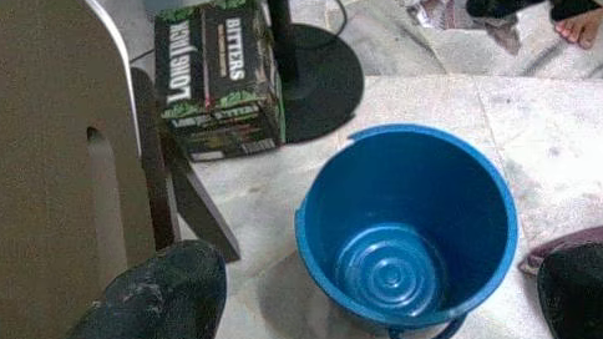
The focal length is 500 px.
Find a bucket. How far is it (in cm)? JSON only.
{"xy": [408, 218], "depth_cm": 82.6}
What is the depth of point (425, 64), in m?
0.99
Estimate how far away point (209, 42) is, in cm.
82.1
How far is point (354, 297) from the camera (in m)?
0.80
